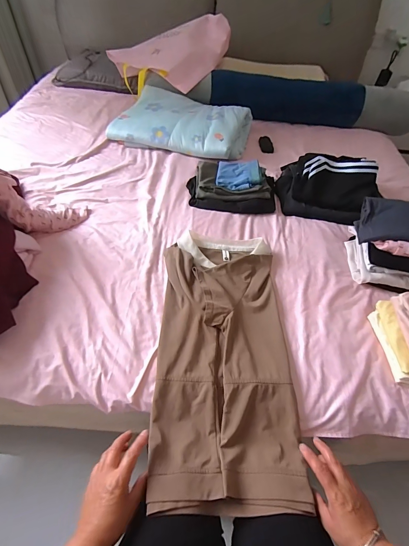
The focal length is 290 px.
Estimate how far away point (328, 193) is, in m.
0.899
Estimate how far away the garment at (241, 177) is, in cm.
96.1
